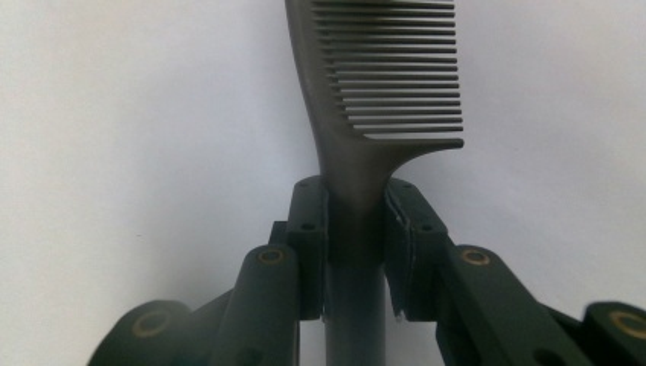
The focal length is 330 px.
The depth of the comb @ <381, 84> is 8.3 centimetres.
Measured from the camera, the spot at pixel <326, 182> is 8.8 centimetres away.
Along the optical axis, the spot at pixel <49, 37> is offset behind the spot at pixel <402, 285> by 9.7 centimetres.
